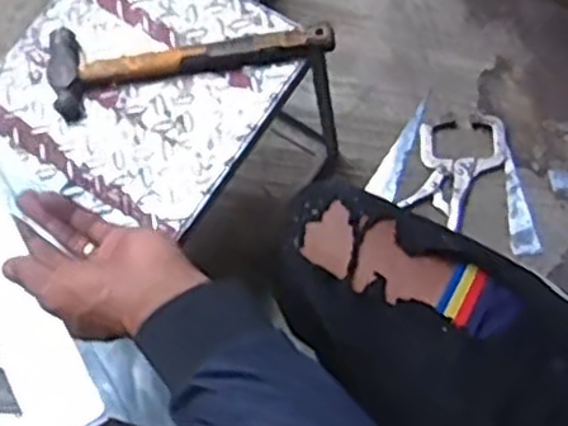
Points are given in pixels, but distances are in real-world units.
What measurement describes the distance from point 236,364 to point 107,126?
518mm

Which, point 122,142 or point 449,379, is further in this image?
point 122,142

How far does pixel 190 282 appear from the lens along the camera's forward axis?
0.52 metres

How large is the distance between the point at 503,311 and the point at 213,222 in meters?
0.69

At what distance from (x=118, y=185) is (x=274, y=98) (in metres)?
0.19

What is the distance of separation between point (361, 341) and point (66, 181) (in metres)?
0.46

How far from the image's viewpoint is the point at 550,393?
541mm

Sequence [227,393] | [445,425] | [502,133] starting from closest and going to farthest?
1. [227,393]
2. [445,425]
3. [502,133]

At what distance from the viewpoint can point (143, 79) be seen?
939mm

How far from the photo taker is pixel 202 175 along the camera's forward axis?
0.90 metres

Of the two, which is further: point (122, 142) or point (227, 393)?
point (122, 142)

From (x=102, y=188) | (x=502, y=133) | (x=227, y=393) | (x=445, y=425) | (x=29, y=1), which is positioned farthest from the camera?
(x=29, y=1)

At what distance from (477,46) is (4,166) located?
71.6 centimetres

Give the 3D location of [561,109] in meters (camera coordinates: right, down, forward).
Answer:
(0.419, -0.156, 1.222)

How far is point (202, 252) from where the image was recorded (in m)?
1.20

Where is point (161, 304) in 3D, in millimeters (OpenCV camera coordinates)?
(-75, 57, 516)

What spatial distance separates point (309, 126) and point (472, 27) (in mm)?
302

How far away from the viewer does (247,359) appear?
0.47 m

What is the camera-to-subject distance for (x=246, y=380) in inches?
18.20

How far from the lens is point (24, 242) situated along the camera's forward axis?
60.7cm

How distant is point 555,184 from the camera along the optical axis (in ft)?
3.85

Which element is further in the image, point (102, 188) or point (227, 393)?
point (102, 188)

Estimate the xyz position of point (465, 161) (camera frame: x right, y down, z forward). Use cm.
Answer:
(26.4, -7.4, 118.1)
